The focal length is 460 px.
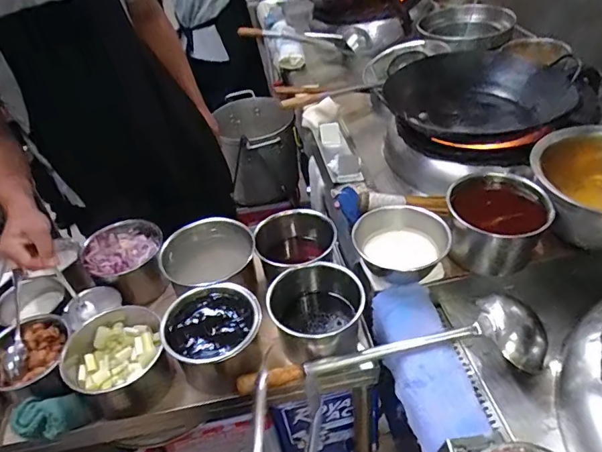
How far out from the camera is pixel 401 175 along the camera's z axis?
121.1cm

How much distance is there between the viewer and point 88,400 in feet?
2.364

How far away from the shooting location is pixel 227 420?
3.037 ft

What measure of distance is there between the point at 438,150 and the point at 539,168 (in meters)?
0.311

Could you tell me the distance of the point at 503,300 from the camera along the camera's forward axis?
77.5 cm

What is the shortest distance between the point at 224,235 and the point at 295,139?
710mm

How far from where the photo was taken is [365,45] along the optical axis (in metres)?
1.644

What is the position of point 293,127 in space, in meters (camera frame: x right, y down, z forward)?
(-0.025, -0.327, 1.525)

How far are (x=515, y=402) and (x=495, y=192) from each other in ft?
1.173

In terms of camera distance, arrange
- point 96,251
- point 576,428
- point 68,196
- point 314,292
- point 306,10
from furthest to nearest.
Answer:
point 306,10
point 68,196
point 96,251
point 314,292
point 576,428

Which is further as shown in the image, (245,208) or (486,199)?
(245,208)

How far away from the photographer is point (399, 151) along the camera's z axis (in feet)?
4.009

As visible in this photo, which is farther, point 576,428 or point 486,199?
point 486,199

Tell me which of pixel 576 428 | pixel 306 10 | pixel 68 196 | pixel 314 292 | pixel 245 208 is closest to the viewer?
pixel 576 428

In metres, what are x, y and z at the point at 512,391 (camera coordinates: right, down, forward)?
(0.344, 0.270, 0.750)

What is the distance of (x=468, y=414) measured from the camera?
0.649 m

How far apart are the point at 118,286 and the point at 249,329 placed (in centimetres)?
29.5

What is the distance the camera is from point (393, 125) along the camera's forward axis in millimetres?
1224

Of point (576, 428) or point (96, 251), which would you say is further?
point (96, 251)

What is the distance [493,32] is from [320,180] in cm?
78.5

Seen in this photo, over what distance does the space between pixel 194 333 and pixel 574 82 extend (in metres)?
1.037

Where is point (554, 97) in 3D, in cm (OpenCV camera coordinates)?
(61.5, -31.1, 111.8)

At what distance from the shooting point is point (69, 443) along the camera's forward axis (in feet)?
2.375
